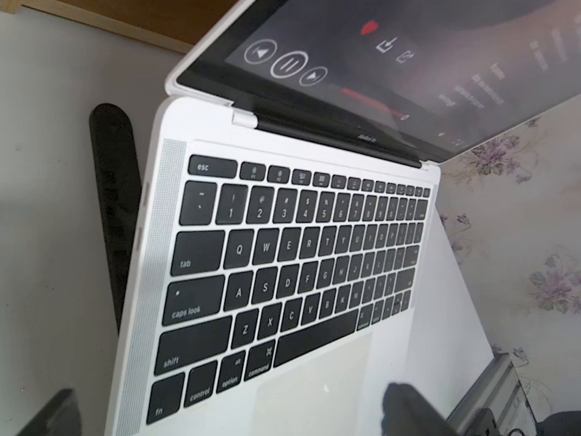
In terms of distance to the camera, between the spot at pixel (x=573, y=226) and the spot at pixel (x=349, y=38) the larger belongs to the spot at pixel (x=573, y=226).
The camera is separated from the dark folding stand seen at (x=113, y=205) by 24 cm.
By my estimate, the spot at pixel (x=283, y=106) is 17 cm from the camera.
The camera sees the spot at pixel (x=421, y=145) at a depth of 30 cm.
The spot at pixel (x=93, y=111) lies at roughly 25 cm from the camera.
Subtracting the depth of the spot at pixel (x=298, y=421) from that of the spot at pixel (x=538, y=319) gives 52 cm.
